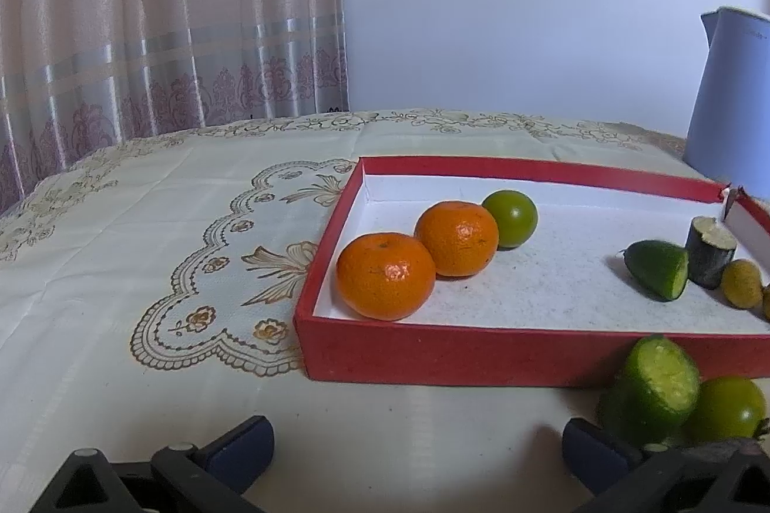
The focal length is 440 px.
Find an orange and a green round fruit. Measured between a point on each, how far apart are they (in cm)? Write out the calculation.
Orange: at (383, 270), depth ~ 18.8 cm
Green round fruit: at (514, 212), depth ~ 24.2 cm
Gap across the image ~ 8.0 cm
Depth gap = 24.2 - 18.8 = 5.4 cm
Distance = sqrt(gap across the image**2 + depth gap**2) = sqrt(8.0**2 + 5.4**2) = 9.7 cm
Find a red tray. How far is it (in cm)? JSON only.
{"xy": [514, 310], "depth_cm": 21.4}
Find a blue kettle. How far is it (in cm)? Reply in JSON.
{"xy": [742, 140], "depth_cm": 38.2}
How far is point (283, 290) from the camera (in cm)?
22.9
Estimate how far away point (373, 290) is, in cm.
18.9
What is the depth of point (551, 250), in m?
0.260
